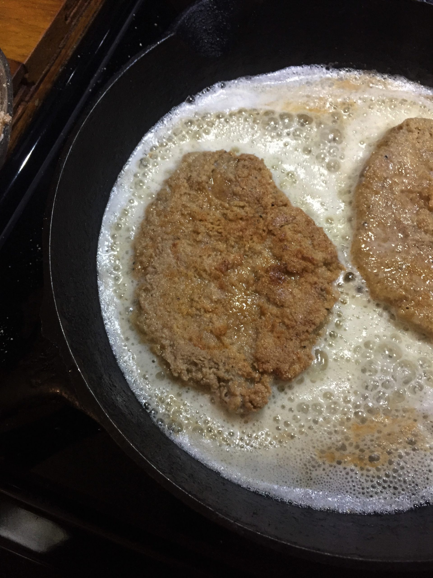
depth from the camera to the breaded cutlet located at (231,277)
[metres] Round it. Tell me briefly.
It's 0.32 m away.
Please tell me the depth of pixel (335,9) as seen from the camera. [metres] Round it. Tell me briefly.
Looks like 0.36 m.
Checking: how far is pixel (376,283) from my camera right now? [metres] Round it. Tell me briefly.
Somewhere near 0.33 m.
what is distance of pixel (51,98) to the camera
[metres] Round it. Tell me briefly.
Pixel (51,98) sits about 0.35 m away.
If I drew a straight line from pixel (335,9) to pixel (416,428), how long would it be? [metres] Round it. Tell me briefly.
About 0.25 m apart.
